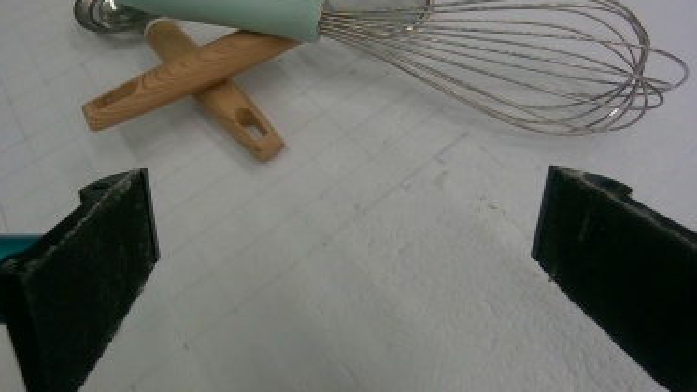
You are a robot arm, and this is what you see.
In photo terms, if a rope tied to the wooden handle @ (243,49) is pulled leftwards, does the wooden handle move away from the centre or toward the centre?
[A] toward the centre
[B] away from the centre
[B]

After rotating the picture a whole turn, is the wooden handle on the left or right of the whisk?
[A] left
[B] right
[A]

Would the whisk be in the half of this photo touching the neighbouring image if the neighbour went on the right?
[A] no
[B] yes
[B]

